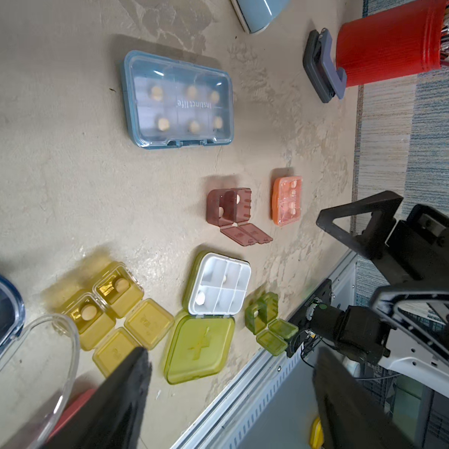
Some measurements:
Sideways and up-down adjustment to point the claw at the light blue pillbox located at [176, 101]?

Left: 5.0 centimetres and up: 7.4 centimetres

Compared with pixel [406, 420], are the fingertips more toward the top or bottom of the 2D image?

Top

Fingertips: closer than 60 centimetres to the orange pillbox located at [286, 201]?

Yes

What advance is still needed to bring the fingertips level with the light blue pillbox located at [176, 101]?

17.3 centimetres

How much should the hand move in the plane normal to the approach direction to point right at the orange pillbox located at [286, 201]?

Right: 7.8 centimetres and down: 6.0 centimetres

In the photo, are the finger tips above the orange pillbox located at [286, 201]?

No

